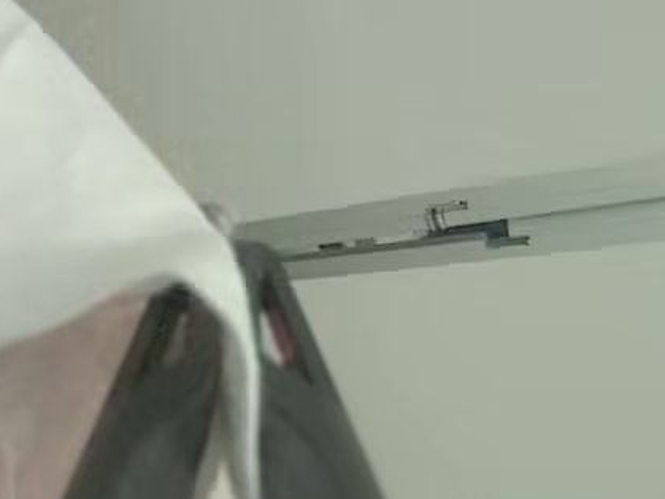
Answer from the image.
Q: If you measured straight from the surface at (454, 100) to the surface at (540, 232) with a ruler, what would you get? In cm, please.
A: Around 11.7 cm, point to point.
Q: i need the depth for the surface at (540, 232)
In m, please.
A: I'd say 0.606 m.
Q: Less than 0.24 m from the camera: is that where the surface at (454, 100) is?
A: no
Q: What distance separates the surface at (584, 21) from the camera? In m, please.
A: 0.534 m.
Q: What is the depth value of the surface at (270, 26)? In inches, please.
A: Roughly 23.2 in from the viewpoint.
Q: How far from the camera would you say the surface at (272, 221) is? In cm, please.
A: It's about 65.2 cm away.
